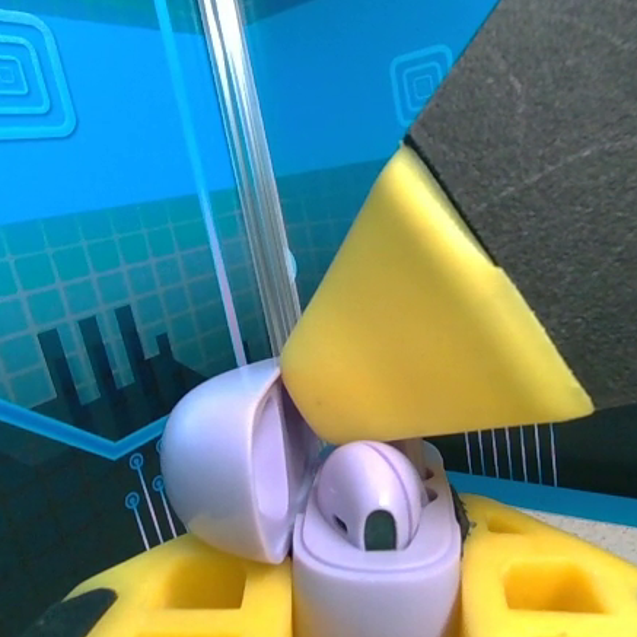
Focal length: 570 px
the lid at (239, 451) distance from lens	6 centimeters
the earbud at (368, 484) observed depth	6 centimeters
